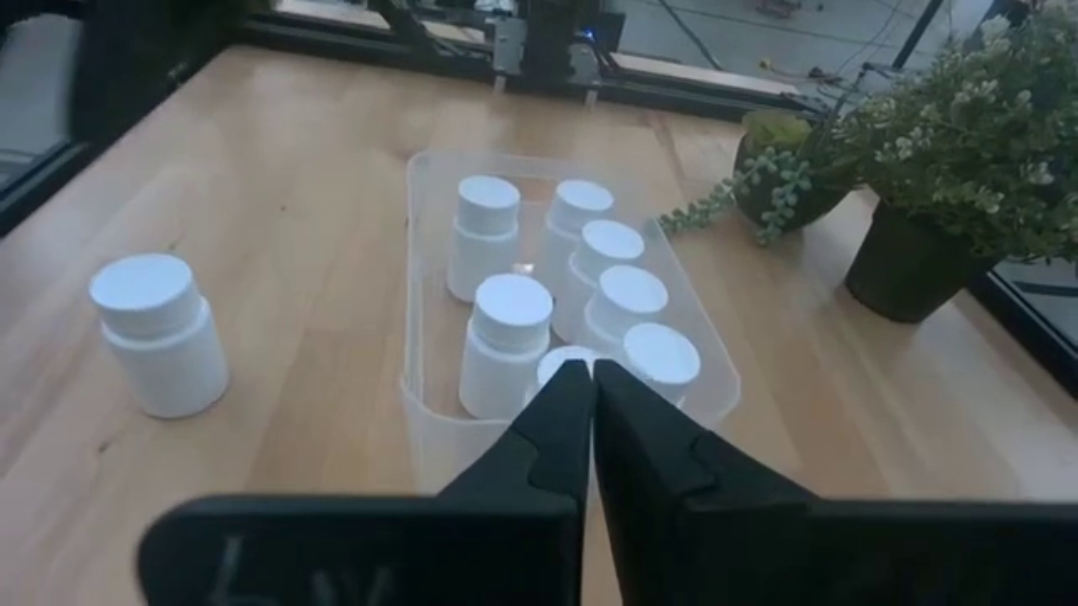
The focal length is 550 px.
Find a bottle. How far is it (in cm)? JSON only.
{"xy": [155, 312], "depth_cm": 21.6}
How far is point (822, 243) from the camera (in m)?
0.491
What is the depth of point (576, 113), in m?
0.609
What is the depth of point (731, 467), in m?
0.064
